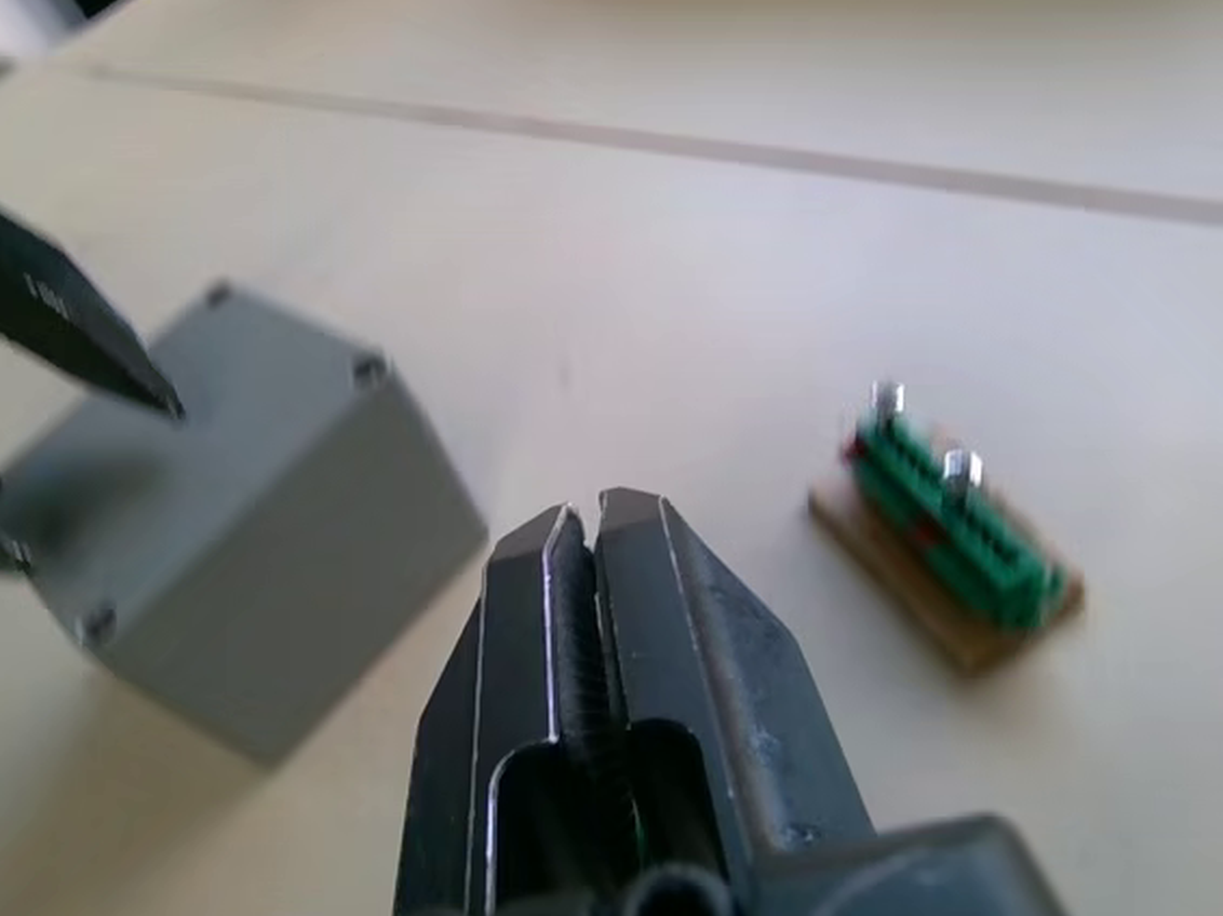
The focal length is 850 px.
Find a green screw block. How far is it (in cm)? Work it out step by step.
Pixel: (979, 558)
Edge pixels: (856, 436), (1045, 619)
Size in the image = √((1045 − 856)² + (619 − 436)²) = 263 px
Real size ≈ 4.8 cm
Distance = focal length × real size ÷ size in the image = 850 × 4.8 ÷ 263 = 15.5 cm
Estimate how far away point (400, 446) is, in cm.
17.1
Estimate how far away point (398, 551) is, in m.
0.182
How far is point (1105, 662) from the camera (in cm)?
14.7
